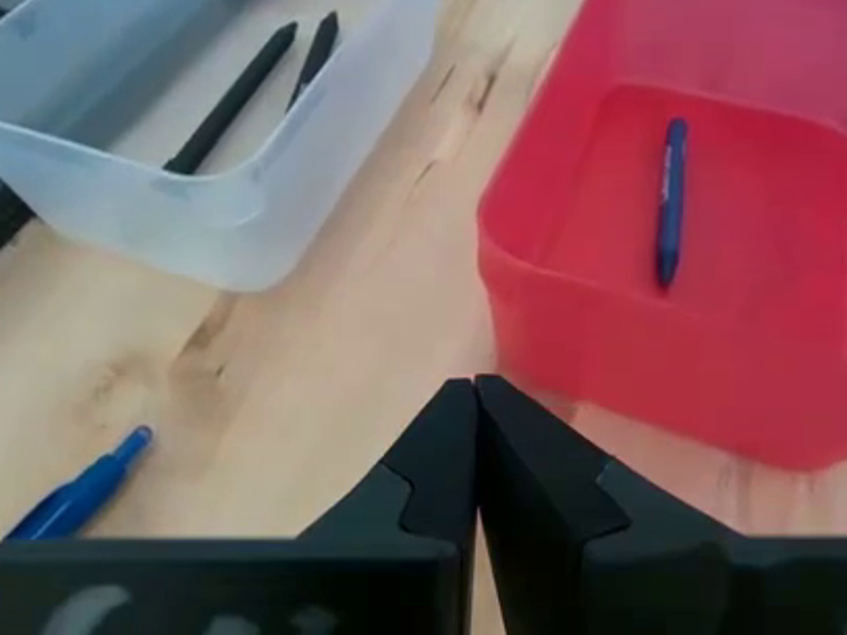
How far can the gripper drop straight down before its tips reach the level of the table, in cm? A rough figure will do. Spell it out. ten centimetres
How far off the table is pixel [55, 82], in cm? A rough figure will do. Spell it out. four centimetres
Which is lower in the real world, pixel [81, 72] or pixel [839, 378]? pixel [81, 72]
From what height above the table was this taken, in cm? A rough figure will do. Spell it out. twenty centimetres
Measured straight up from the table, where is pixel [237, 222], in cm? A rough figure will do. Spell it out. four centimetres
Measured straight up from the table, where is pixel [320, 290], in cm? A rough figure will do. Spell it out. zero centimetres
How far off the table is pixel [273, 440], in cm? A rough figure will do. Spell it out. zero centimetres
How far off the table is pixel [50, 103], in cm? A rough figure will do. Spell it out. three centimetres
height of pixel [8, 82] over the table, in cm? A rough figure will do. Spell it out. five centimetres
